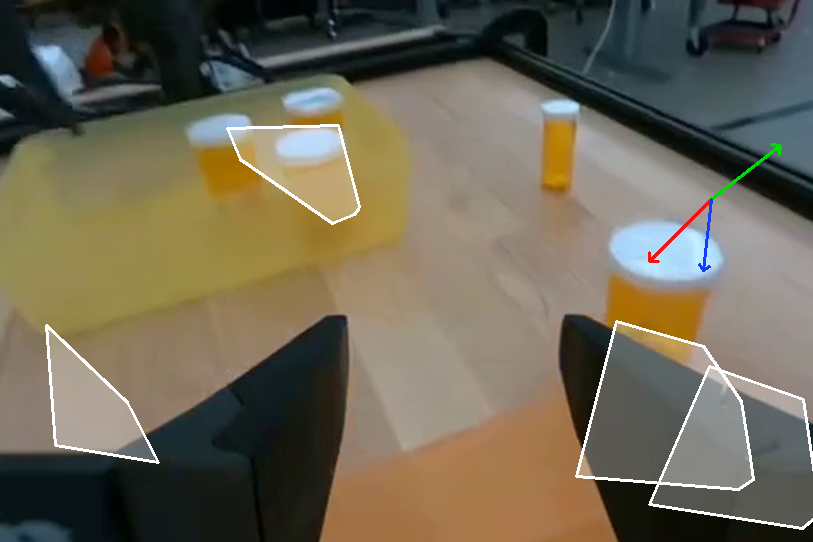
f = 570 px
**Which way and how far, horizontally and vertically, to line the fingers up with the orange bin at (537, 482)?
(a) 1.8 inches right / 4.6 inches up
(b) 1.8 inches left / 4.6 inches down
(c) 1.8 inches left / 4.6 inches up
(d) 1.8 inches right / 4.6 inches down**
d

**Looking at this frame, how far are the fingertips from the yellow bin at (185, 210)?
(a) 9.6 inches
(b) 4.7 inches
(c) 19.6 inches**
a

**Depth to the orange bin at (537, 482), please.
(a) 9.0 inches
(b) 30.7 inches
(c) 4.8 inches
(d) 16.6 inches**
a

